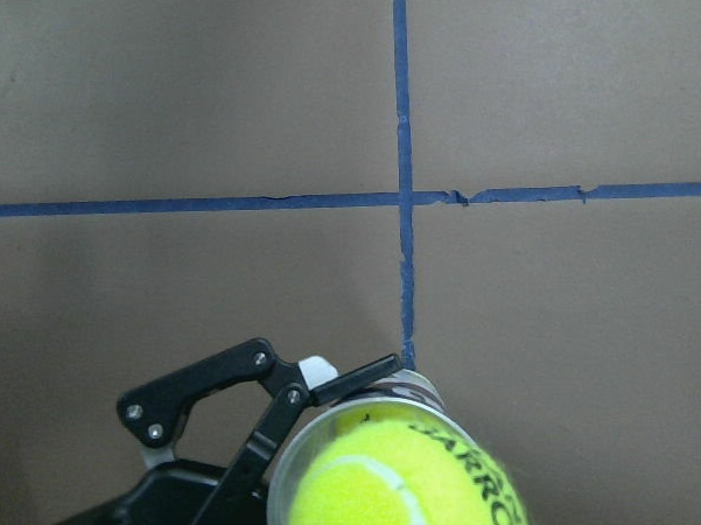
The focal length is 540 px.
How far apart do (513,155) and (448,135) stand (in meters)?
0.05

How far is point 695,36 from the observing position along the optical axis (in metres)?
0.39

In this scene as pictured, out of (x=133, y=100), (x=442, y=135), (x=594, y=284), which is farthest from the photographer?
(x=133, y=100)

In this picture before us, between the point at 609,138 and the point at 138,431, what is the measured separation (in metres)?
0.36

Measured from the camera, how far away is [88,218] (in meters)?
0.43

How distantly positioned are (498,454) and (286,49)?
1.121 ft

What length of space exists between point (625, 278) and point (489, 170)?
122 millimetres

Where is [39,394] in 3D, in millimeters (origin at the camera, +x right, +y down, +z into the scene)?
(-237, 101, 414)

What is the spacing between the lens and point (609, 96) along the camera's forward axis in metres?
0.39

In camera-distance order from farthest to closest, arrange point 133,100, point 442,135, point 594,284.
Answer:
point 133,100 → point 442,135 → point 594,284

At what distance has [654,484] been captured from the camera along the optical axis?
358 mm

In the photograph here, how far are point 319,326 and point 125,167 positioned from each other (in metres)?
0.20

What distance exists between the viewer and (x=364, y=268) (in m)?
0.40

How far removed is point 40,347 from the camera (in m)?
0.42

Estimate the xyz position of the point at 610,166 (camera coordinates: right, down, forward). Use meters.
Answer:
(0.188, -0.070, 0.387)

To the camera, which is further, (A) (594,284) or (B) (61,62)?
(B) (61,62)

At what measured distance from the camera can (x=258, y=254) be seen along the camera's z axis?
1.339 feet

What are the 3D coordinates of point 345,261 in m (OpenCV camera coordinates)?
(-0.003, 0.000, 0.400)

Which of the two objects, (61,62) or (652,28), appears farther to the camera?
(61,62)

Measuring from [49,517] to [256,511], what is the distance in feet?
0.99

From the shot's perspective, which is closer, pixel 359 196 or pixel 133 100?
pixel 359 196

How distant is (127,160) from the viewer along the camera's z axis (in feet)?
1.41

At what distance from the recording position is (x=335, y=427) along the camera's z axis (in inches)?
7.03
